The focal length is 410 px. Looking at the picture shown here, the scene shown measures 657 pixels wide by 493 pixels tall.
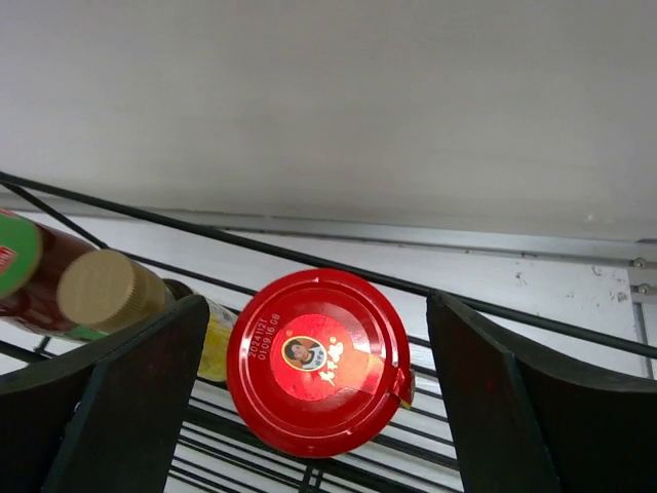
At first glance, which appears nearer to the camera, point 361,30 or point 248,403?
point 248,403

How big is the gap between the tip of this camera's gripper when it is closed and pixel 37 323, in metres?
0.145

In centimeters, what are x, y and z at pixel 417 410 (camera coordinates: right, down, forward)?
(8.3, 15.4, 38.7)

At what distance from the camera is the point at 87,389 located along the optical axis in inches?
3.05

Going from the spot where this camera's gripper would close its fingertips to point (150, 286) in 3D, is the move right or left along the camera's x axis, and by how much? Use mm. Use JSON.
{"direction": "left", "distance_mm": 62}

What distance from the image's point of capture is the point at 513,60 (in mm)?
254

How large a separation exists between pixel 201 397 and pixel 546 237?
0.409 metres

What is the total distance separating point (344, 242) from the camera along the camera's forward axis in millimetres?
468

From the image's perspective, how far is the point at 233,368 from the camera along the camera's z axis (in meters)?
0.145

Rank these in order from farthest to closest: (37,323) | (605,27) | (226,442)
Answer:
(226,442) > (605,27) > (37,323)

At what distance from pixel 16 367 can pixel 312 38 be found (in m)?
0.455

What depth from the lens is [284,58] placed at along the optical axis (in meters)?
0.277

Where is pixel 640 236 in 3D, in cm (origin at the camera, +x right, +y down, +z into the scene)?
(33.6, -1.4, 43.5)

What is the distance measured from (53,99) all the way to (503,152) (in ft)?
1.275

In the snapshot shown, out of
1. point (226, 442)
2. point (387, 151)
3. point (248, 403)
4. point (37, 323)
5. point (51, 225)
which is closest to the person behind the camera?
point (248, 403)

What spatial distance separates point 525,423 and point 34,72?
0.409 metres

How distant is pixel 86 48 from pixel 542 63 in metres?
0.315

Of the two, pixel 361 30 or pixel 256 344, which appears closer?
pixel 256 344

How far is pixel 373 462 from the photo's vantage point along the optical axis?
372 mm

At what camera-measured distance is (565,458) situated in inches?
2.47

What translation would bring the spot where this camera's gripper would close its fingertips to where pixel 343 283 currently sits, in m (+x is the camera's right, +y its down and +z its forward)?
(0.010, -0.006, 0.005)

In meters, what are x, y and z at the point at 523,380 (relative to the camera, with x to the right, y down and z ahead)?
(0.036, 0.025, 0.076)

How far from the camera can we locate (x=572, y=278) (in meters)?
0.430

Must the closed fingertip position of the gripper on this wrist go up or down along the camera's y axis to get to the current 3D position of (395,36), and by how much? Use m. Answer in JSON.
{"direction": "up", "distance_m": 0.152}

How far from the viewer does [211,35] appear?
0.881 ft

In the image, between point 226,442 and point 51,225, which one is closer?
point 226,442

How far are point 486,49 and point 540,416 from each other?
24.5 centimetres
